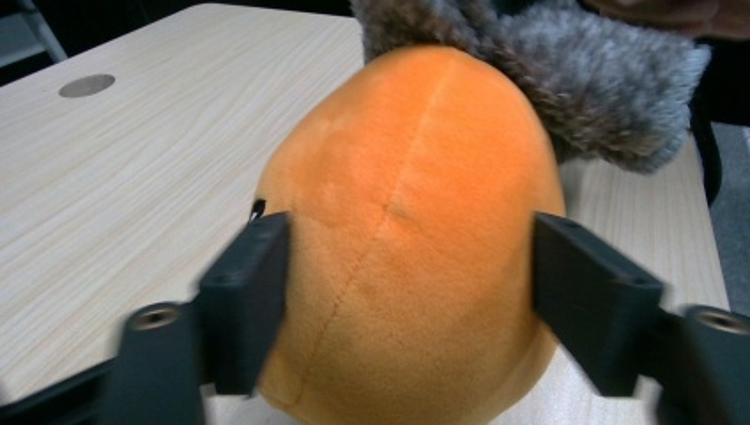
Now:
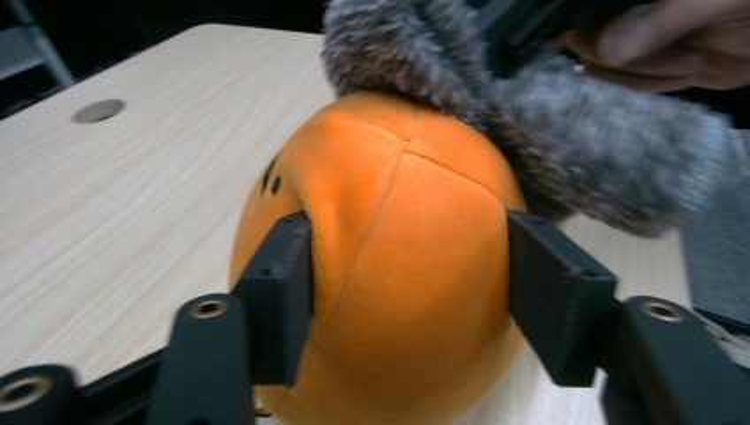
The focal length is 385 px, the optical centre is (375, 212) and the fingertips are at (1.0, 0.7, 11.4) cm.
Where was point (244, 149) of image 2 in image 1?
[238, 124]
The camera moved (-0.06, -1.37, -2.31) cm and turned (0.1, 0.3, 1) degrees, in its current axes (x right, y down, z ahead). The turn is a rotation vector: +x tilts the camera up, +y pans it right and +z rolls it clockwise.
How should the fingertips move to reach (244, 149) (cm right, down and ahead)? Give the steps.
Match in image 1: (238, 124)
Lens distortion: small
Corrected for the turn = (238, 124) rotated by (-0.1, -0.3, -1) degrees = (234, 127)
Disparity in y = 127 - 149 = -22 px
Pixels from centre = 127 - 212 = -85 px
Depth = (focal length × move down - pixels from centre × move ahead) / disparity = (385 × (-1.37) - (-85) × (-2.31)) / (-22) = (-527.45 - 196.35) / (-22) = -723.8 / (-22) = 32.9 cm
Right of the camera = (x - centre x) × depth / focal length = (244 - 375) × 32.9 / 385 = -11.2 cm
Down from the camera = (y - centre y) × depth / focal length = (149 - 212) × 32.9 / 385 = -5.4 cm
Offset = (right, down, depth) - fingertips = (-11.2, -5.4, 32.9) - (1.0, 0.7, 11.4) = (-12.2, -6.1, 21.5) cm
Is that point where the fingertips would close? no
